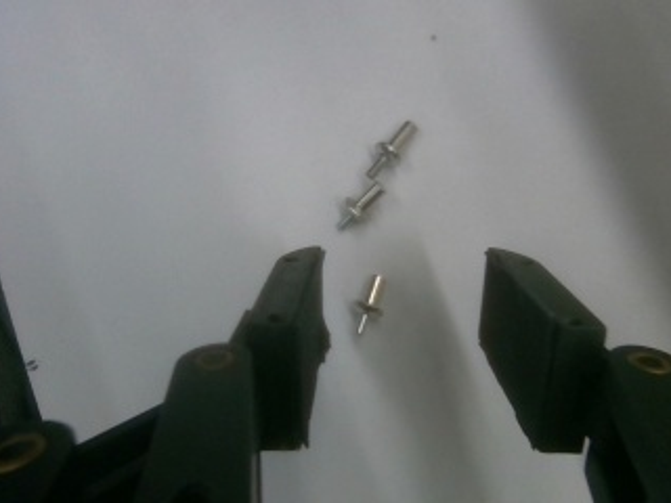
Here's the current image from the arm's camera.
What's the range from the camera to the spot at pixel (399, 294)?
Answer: 13.0 cm
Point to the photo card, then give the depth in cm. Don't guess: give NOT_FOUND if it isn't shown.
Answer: NOT_FOUND
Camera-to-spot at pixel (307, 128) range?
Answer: 13.7 cm
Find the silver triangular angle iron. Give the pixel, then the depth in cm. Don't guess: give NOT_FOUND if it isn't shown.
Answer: NOT_FOUND
